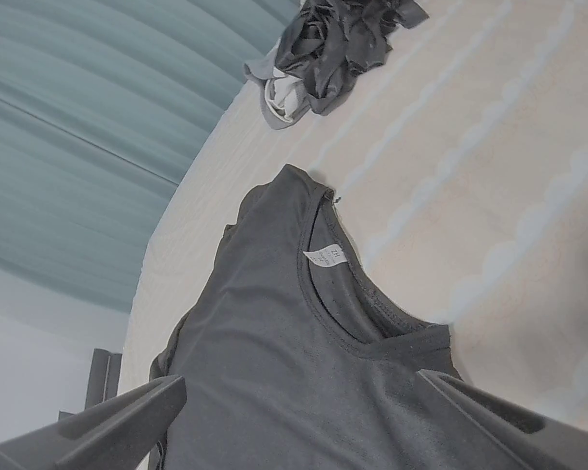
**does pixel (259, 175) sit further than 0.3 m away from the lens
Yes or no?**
Yes

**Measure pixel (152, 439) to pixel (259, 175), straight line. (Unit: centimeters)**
approx 40.8 cm

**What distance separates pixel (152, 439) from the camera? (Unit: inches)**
Looks like 2.3 in.

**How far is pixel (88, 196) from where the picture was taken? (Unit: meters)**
It's 1.481 m away.

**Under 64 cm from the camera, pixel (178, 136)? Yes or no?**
No

